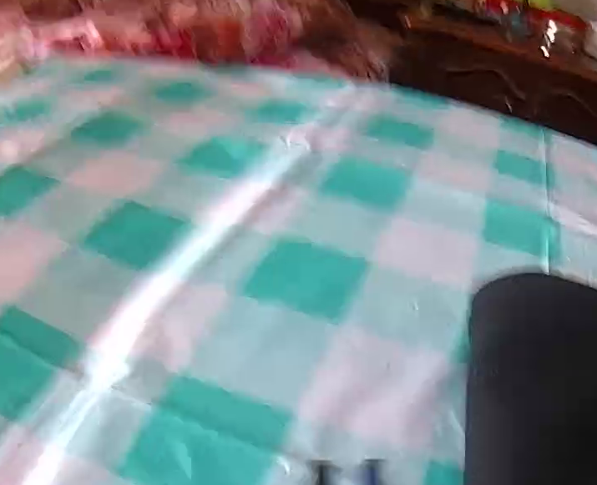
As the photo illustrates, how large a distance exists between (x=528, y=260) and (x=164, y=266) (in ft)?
0.712

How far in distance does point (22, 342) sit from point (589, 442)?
0.252 meters

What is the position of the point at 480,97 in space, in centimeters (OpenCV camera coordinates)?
(35.2, -30.5, 96.6)

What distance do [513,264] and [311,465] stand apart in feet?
0.621

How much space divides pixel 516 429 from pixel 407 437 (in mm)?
44

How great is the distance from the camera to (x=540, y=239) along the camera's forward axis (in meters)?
0.323

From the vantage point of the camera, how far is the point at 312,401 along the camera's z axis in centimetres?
19.8

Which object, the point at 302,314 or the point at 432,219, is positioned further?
the point at 432,219

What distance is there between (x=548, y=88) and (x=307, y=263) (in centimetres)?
87.0

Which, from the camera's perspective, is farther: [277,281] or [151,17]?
[151,17]

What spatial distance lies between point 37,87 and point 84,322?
0.388 m

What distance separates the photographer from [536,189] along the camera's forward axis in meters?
0.381

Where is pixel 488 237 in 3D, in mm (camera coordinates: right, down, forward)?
(122, -6, 319)

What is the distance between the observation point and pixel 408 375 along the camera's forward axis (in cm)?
21.3

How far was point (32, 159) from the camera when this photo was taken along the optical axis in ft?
1.195

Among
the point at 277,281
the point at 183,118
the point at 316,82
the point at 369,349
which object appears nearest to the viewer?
the point at 369,349

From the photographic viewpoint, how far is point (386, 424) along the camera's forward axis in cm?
19.1

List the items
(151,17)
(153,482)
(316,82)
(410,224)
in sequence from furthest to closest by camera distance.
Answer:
(151,17)
(316,82)
(410,224)
(153,482)

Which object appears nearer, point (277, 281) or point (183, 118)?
point (277, 281)

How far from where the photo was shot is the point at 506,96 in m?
0.949

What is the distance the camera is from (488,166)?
402 millimetres

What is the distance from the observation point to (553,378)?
7.09 inches

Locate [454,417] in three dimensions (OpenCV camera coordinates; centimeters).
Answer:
(6.4, 7.1, 19.7)
